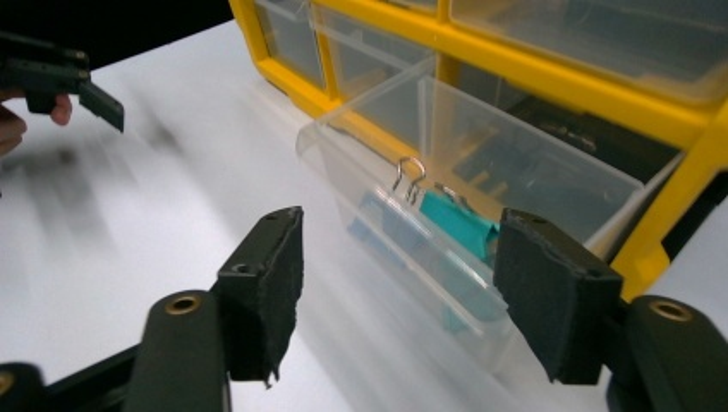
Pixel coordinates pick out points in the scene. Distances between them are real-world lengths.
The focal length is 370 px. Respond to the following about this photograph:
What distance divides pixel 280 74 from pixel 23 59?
19.6 cm

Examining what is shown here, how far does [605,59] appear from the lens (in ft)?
0.445

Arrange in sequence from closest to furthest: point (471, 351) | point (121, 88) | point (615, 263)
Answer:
point (615, 263) → point (471, 351) → point (121, 88)

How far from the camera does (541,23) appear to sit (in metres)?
0.147

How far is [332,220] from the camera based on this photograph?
0.880 ft

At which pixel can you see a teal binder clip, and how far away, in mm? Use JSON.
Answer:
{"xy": [459, 225], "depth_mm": 196}

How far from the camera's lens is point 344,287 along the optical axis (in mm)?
231

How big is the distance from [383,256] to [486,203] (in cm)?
7.0

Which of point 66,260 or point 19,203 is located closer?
point 66,260

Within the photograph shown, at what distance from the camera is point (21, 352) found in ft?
0.728

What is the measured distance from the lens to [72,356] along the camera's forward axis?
0.217 meters

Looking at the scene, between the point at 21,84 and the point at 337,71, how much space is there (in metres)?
0.236

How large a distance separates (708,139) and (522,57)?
2.85 inches

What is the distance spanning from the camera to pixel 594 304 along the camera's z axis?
6.6 cm

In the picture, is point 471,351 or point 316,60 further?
point 316,60

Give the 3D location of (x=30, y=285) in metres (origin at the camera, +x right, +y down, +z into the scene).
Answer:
(-0.230, 0.055, 0.255)

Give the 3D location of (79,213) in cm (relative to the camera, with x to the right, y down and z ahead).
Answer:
(-22.9, 0.6, 29.9)

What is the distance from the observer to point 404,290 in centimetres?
22.5
